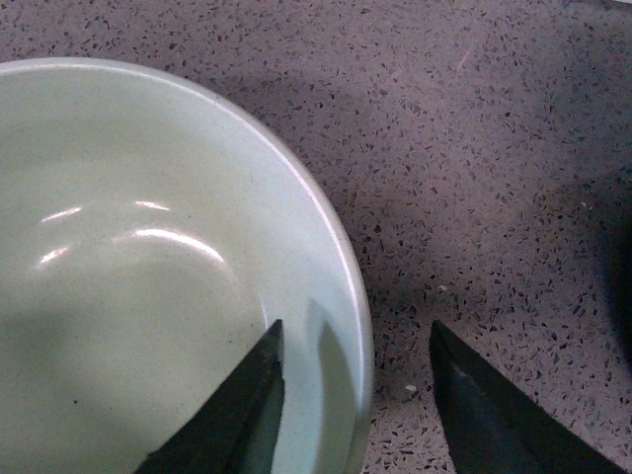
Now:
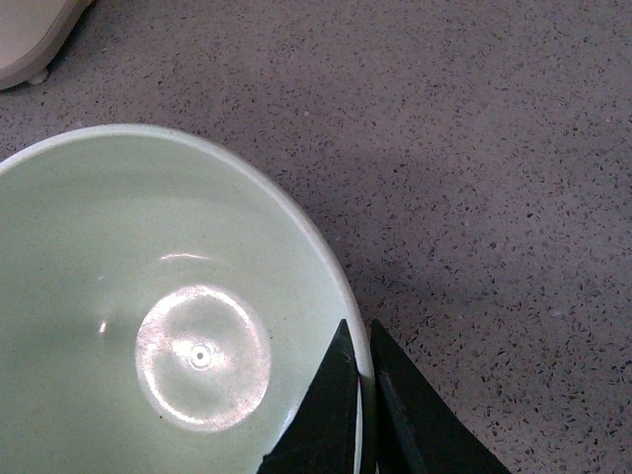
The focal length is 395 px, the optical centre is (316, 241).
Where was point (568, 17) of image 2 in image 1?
out of view
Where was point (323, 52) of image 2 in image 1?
out of view
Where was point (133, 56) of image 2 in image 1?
out of view
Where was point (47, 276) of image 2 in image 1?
out of view
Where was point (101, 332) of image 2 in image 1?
out of view
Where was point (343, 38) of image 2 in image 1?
out of view
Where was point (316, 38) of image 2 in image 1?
out of view
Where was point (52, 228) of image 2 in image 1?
out of view
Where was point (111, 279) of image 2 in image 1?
out of view
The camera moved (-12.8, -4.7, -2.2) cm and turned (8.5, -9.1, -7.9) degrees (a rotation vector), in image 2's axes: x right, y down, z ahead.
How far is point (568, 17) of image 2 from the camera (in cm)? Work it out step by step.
In image 1: out of view, so can't triangulate
Depth ≈ 22.8 cm
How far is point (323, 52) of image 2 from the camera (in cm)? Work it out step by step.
In image 1: out of view, so can't triangulate
Depth ≈ 23.3 cm
